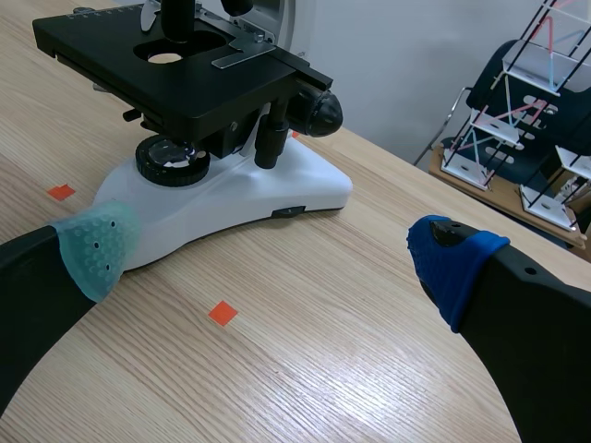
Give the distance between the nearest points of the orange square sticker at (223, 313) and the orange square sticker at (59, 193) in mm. 195 millimetres
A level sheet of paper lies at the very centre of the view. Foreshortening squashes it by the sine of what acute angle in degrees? 45 degrees
